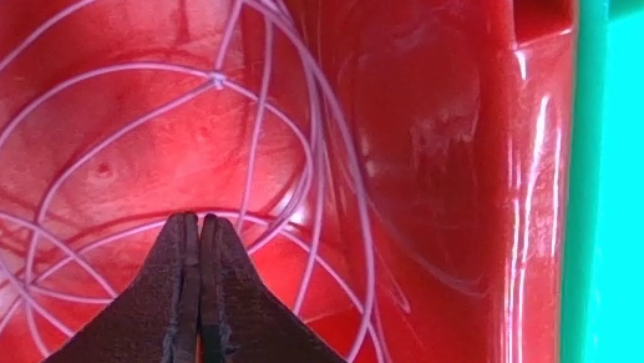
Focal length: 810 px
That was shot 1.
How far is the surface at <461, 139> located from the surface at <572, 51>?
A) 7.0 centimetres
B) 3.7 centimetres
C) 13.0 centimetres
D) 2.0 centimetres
D)
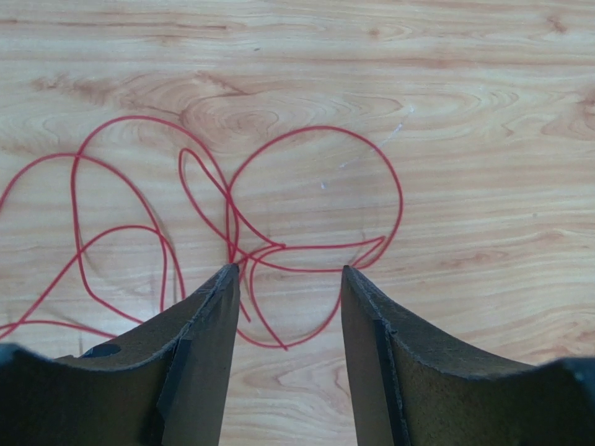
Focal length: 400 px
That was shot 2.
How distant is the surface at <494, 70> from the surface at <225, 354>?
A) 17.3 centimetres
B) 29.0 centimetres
B)
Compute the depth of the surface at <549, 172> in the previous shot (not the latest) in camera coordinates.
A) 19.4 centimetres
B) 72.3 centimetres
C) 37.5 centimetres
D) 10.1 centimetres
D)
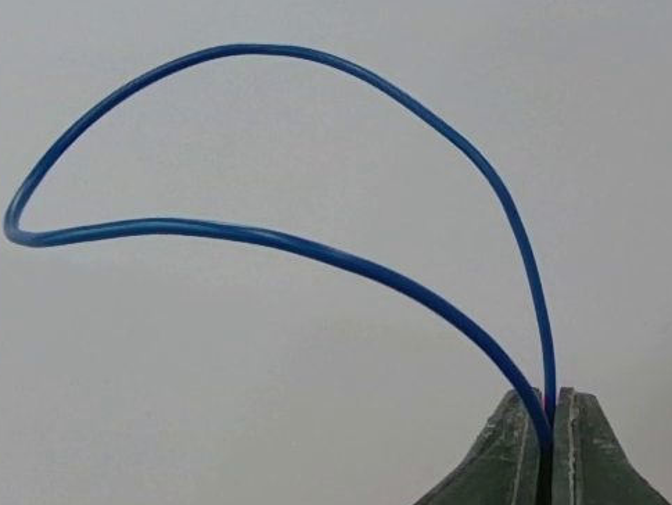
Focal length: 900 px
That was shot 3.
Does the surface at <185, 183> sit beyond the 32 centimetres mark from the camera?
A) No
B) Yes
B)
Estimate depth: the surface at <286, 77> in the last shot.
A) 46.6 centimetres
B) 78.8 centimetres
A)
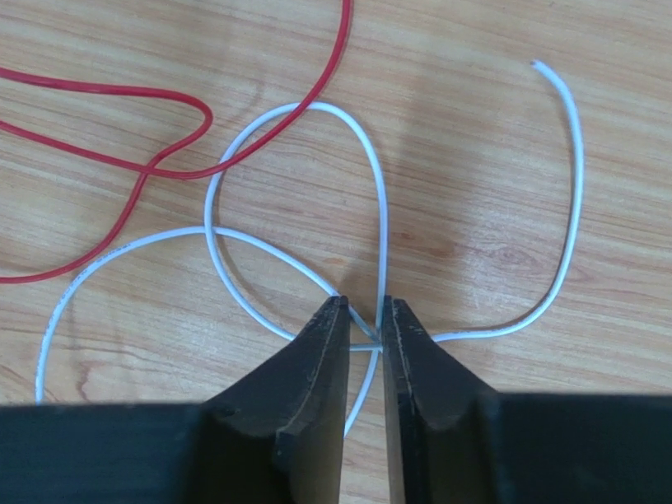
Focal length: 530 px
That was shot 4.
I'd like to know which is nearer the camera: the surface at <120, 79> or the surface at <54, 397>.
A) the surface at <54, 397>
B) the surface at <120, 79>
B)
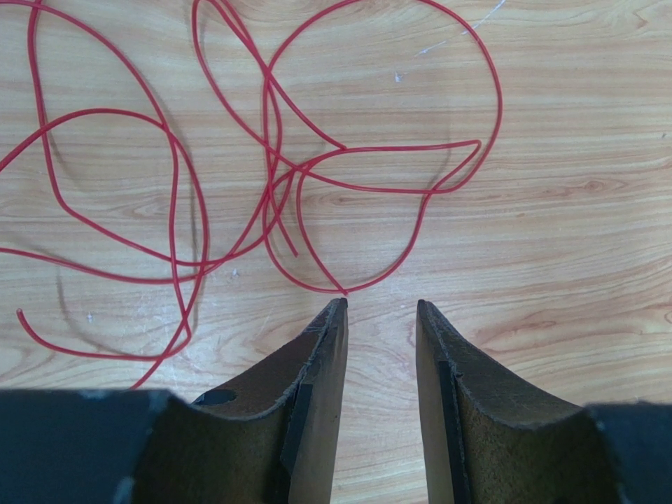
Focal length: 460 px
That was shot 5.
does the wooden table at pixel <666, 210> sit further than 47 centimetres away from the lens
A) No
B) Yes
A)
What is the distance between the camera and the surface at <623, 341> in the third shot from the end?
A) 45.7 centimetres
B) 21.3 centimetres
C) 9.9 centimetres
A)
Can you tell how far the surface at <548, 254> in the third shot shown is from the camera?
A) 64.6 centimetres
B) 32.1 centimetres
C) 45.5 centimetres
C)
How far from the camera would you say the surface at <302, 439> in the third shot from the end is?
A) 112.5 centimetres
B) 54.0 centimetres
B)
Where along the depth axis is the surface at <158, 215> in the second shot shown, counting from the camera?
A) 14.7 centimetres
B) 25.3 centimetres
B)
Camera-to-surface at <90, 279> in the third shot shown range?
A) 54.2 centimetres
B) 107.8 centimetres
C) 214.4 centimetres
A)
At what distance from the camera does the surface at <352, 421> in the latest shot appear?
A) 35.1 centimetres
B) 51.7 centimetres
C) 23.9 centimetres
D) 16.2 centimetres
C)
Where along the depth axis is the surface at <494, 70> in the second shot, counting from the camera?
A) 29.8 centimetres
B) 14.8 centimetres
A)
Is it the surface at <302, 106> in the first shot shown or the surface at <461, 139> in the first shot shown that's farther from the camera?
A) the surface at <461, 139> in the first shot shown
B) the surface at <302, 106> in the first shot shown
B)
